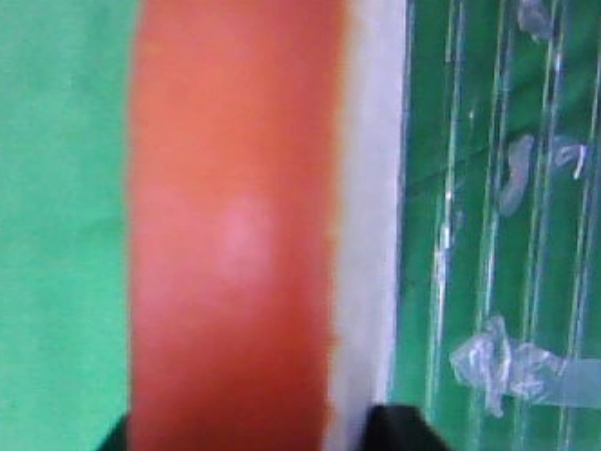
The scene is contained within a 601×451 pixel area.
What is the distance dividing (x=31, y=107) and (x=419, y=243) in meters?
0.100

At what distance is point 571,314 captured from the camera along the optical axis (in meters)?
0.219

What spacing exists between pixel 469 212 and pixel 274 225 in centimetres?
14.1

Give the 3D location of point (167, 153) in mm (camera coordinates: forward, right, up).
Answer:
(80, -12, 7)

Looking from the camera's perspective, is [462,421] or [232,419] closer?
[232,419]

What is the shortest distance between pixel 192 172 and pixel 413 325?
0.151 metres

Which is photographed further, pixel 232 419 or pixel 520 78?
pixel 520 78

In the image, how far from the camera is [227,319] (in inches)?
3.22

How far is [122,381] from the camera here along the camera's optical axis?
234 millimetres

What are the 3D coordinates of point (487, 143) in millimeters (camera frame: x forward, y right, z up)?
(210, 43, 19)

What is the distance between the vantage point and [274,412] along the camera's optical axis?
8.4cm

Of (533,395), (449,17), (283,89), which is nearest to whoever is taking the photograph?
(283,89)

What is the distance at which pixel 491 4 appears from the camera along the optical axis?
7.95 inches

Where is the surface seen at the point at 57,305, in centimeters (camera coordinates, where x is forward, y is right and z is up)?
(22.9, -6.3, -2.1)

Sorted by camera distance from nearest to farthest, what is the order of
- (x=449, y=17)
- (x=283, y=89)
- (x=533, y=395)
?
(x=283, y=89), (x=449, y=17), (x=533, y=395)

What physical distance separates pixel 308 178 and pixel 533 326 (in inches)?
6.06

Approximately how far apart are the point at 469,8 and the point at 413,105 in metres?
0.025

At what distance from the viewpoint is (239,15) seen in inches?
3.11

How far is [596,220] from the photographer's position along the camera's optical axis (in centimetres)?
21.3

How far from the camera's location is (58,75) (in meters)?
0.213

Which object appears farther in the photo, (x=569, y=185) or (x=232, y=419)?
(x=569, y=185)

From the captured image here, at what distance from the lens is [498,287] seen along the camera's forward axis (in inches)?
8.62

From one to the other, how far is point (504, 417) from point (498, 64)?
0.088m
